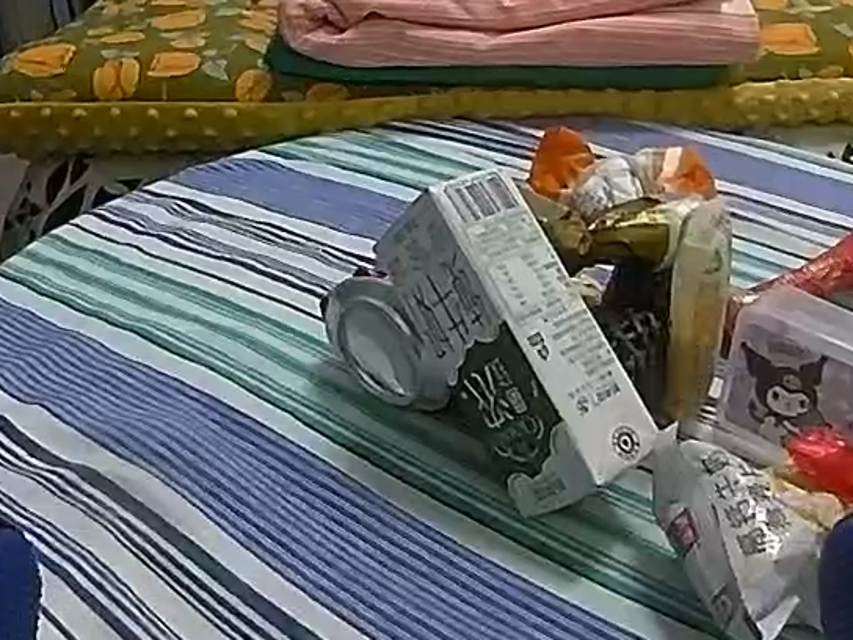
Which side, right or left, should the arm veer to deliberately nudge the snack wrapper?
Right.

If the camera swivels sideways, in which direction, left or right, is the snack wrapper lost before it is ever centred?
Left.

